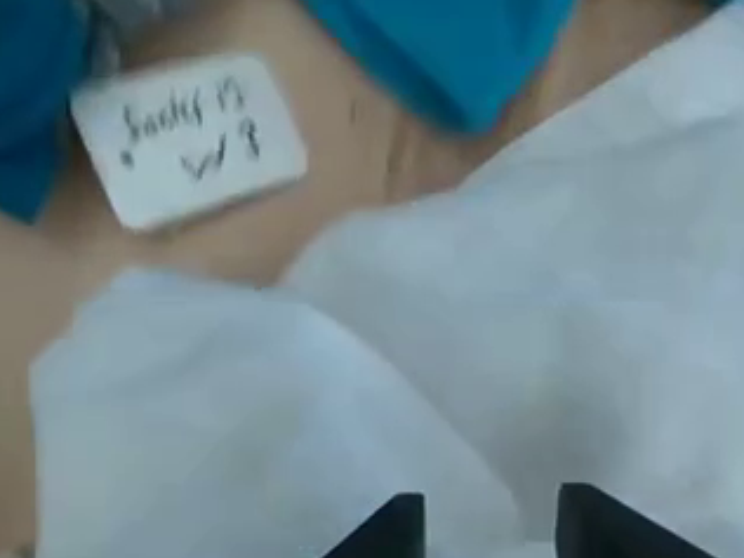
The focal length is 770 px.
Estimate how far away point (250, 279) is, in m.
0.204
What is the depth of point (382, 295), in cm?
17.7
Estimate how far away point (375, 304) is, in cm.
17.6
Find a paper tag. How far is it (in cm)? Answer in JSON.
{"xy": [184, 125], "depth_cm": 19.9}
